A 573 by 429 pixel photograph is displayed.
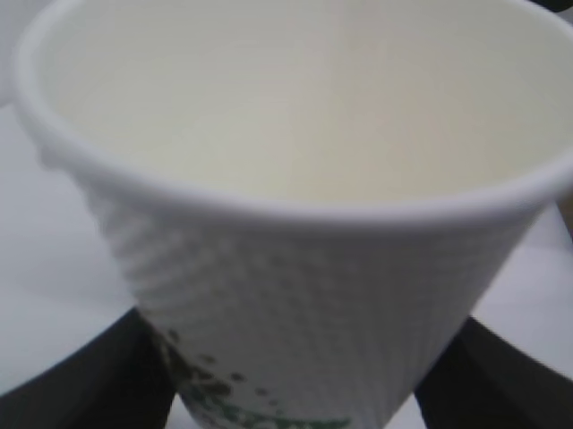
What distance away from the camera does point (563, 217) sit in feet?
1.135

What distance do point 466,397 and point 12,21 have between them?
645mm

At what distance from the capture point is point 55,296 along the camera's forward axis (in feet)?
0.896

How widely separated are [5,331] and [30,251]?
7.0 cm

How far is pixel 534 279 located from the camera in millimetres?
294

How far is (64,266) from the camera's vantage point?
11.61 inches

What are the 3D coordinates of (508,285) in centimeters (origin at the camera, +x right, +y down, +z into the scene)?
(14.5, 5.6, 28.9)

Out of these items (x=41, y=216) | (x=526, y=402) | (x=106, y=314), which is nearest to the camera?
(x=526, y=402)

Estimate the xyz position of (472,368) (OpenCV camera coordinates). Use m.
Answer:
(0.033, 0.030, 0.079)

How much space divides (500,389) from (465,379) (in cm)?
1.1

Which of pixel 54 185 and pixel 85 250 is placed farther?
pixel 54 185

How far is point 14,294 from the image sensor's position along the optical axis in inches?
10.82

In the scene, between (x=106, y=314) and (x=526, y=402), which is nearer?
(x=526, y=402)

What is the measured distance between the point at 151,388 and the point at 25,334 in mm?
200

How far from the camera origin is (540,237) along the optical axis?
329mm

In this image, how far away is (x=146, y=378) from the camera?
9.0cm

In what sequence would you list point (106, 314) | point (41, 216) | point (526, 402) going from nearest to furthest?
point (526, 402), point (106, 314), point (41, 216)

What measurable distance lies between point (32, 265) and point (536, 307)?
0.324 meters

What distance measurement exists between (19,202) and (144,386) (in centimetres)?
32.6

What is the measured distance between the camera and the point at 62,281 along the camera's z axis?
28.3cm

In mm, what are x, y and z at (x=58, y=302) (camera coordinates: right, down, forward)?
(-138, 62, 269)

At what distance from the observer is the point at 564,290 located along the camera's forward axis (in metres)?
0.285
